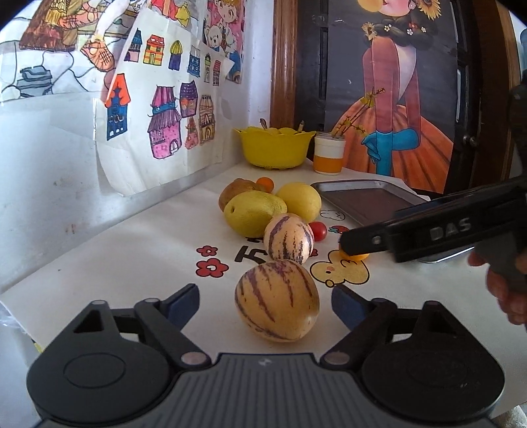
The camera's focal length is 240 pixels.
Assuming the axes x right, y down, z forward, what is the location of the striped pepino melon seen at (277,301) in metres relative to the camera?
[0.006, 0.040, 0.130]
Suppose the camera sits at the origin with axes x right, y down, z forward. Where, in metres, is the lemon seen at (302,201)?
[0.045, -0.033, 0.294]
